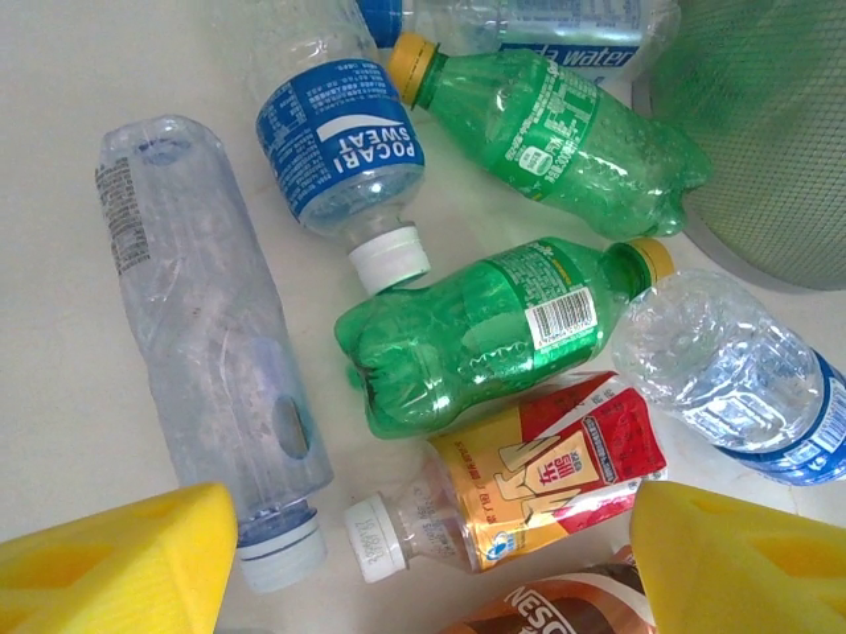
1. Viewing the camera frame through a mirror by mistake, on which side of the gripper would the red-orange labelled bottle at (555,468) seem to be, left or right?
Left
2. Seen from the wrist camera, if the red-orange labelled bottle at (555,468) were carried over to a box held by the gripper, which way would the red-orange labelled bottle at (555,468) move, left or right?
Left
